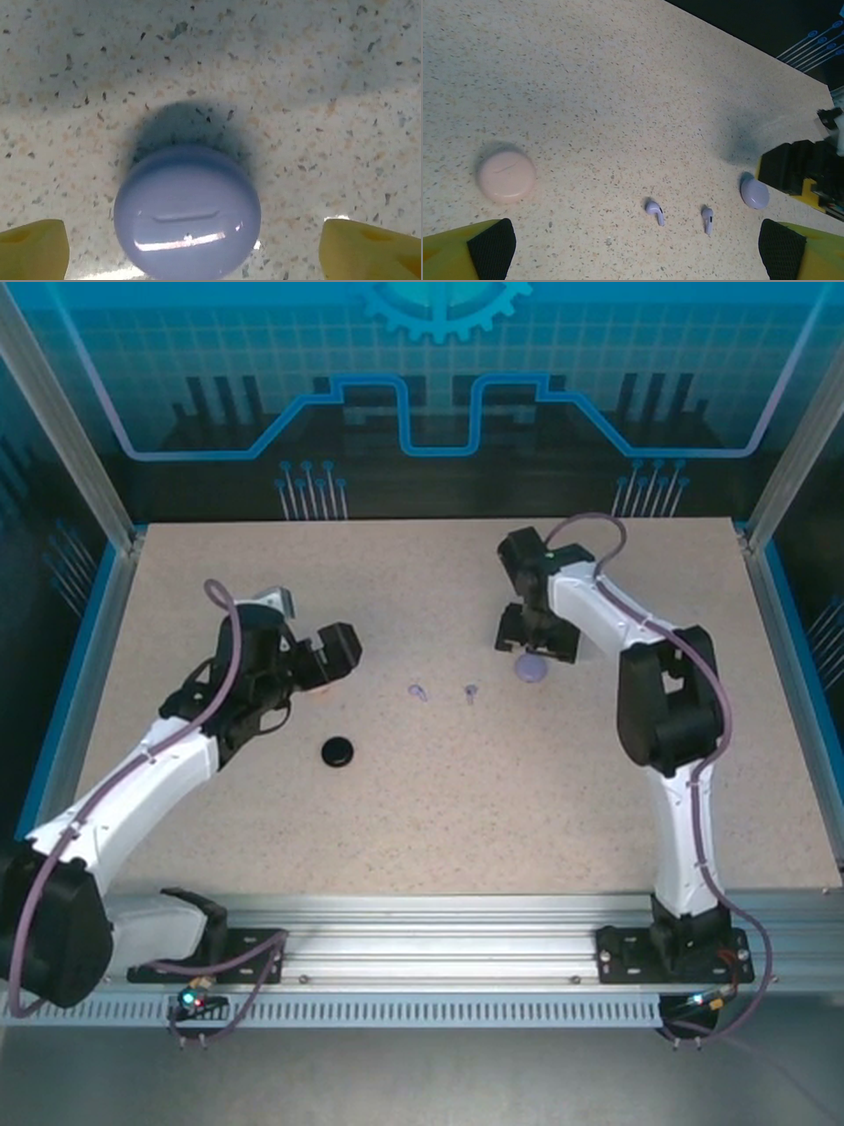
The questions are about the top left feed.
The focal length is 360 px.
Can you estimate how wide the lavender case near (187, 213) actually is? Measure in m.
0.048 m
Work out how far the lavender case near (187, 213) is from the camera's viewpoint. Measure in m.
0.112 m
